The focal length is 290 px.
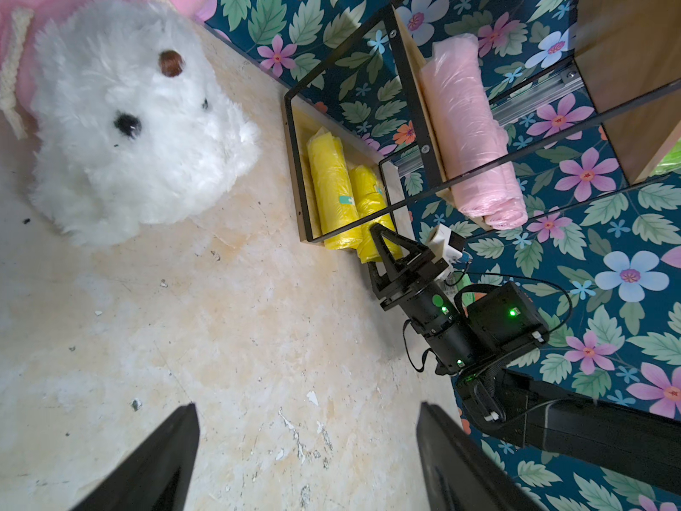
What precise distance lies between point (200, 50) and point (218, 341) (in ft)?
0.654

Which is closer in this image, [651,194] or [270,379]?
[270,379]

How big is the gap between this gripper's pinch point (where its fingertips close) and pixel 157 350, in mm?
163

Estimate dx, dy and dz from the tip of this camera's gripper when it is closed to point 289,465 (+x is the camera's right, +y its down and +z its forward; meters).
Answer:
(-0.040, 0.134, 0.170)

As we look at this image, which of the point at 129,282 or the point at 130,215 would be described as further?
the point at 129,282

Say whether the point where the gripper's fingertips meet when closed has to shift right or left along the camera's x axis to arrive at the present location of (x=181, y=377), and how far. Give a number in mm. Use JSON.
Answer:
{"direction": "left", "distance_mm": 112}

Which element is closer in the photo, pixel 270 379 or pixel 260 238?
pixel 270 379

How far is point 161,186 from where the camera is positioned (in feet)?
0.530

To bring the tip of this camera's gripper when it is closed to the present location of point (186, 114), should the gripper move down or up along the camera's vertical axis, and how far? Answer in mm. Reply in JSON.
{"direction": "up", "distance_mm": 127}

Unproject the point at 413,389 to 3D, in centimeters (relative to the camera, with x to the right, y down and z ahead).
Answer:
(12.5, 22.0, 51.0)

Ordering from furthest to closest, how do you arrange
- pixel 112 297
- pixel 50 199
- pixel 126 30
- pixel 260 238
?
pixel 260 238
pixel 112 297
pixel 50 199
pixel 126 30

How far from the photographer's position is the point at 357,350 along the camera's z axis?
40.2 centimetres

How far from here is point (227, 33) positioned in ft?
1.236

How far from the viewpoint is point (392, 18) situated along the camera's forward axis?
12.31 inches

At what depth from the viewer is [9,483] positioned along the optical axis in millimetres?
126

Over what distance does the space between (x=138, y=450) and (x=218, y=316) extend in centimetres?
18.5

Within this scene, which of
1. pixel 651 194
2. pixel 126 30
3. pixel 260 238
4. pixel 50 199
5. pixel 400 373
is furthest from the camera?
pixel 651 194

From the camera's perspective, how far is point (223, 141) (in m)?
0.188

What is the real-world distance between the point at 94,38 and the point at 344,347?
0.353m

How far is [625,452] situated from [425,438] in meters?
0.314

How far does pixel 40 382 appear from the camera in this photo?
14.4cm

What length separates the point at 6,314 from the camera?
0.459ft

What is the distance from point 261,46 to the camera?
0.408m

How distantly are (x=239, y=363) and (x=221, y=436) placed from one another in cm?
5.4

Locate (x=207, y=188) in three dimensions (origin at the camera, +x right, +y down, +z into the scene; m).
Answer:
(-0.091, -0.042, 0.186)

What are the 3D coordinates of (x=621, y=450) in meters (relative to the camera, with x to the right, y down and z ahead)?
(0.253, 0.166, 0.283)

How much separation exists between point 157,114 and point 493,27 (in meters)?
0.563
